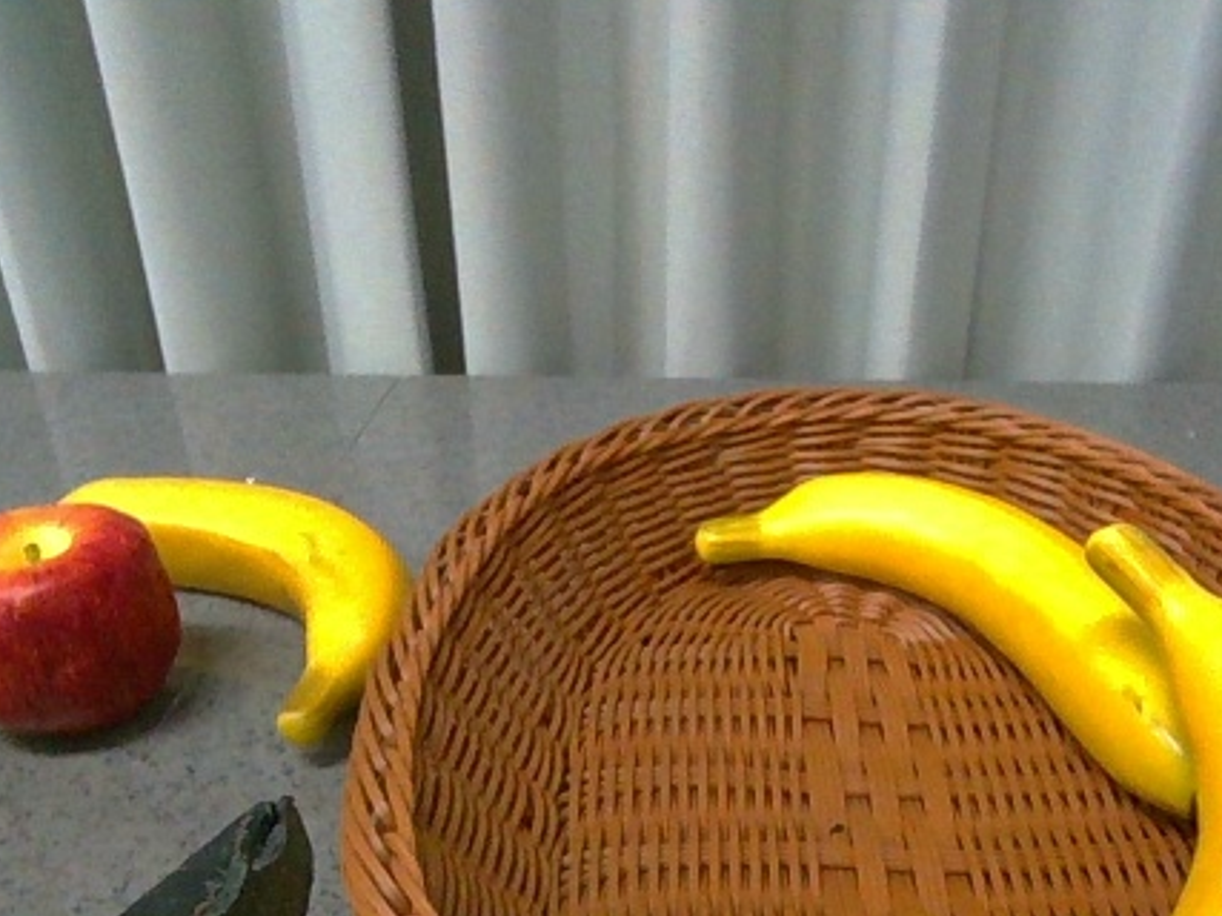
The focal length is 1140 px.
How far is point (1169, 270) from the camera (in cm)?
60.7
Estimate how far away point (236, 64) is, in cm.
60.0
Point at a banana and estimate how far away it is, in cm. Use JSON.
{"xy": [287, 551], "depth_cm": 39.2}
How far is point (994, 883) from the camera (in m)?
0.289
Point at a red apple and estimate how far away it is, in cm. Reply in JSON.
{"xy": [52, 596], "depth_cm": 33.1}
